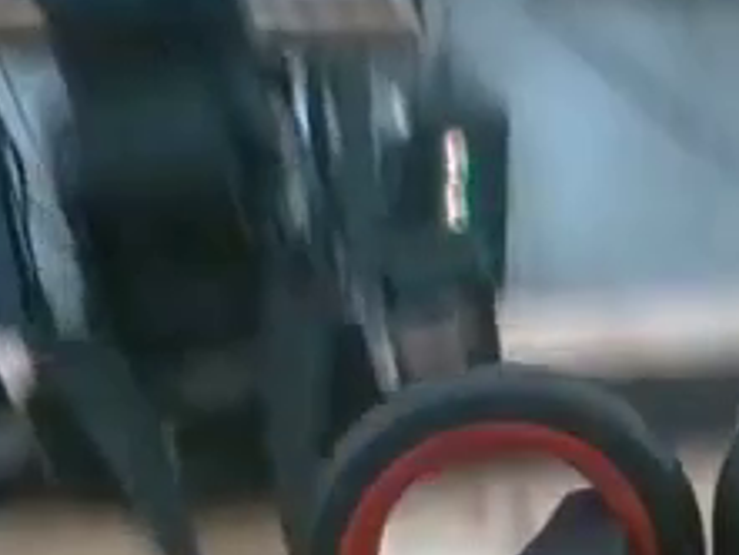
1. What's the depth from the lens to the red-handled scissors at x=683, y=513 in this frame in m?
0.098
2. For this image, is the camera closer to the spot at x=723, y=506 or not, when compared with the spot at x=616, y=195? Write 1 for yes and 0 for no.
1
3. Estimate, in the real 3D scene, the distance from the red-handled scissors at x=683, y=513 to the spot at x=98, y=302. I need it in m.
0.268
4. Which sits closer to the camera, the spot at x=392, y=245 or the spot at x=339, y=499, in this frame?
spot at x=339, y=499
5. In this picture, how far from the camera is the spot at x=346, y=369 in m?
0.337
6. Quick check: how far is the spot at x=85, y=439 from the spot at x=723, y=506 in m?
0.251
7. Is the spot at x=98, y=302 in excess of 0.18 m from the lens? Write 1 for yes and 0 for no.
1
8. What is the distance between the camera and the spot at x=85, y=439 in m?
0.321
